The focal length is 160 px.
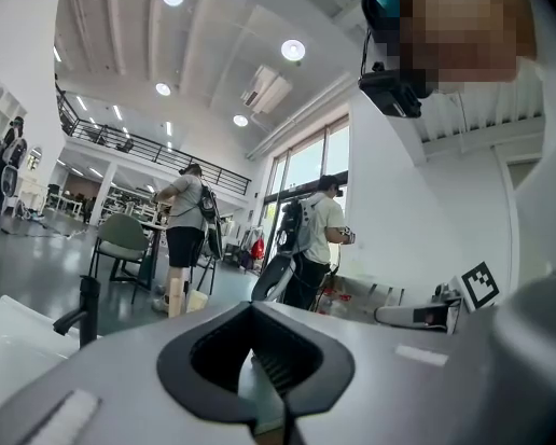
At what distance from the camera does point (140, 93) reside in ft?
12.732

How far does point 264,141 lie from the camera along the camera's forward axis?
5.677m

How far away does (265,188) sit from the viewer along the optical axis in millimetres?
6003

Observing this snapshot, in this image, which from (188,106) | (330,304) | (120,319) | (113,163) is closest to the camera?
(120,319)

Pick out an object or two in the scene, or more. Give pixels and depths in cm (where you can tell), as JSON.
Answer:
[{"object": "black faucet", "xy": [84, 315]}, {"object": "green chair", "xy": [121, 244], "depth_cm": 95.7}]

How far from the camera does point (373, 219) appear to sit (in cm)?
240.7

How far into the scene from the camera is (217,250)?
4.937 ft

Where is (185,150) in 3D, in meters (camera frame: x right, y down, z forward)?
(-3.536, -2.892, 5.421)

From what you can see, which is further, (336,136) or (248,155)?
(248,155)

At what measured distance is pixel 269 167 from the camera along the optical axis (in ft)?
20.140

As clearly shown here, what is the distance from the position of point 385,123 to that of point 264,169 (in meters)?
4.428

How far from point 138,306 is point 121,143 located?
21.907ft

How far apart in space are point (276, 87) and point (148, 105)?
17.278ft

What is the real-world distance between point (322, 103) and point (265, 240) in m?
4.305

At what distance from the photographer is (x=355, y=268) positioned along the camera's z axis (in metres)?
2.418

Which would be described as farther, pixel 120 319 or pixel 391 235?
pixel 391 235

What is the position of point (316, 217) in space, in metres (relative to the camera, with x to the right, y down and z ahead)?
(0.288, -0.040, 1.225)

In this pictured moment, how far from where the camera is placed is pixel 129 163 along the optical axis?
3.983 metres
